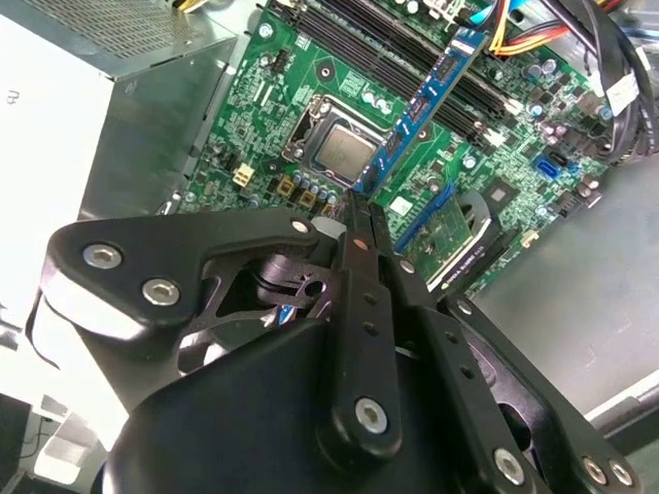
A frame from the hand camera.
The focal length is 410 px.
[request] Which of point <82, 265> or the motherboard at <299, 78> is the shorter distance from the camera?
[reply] point <82, 265>
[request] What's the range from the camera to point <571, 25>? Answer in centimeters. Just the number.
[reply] 18.8
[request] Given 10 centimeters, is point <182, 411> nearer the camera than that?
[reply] Yes.
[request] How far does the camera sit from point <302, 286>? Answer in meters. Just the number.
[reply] 0.115
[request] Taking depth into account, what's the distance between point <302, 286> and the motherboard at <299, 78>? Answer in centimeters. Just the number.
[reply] 18.8
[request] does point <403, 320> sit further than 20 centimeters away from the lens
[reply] No.
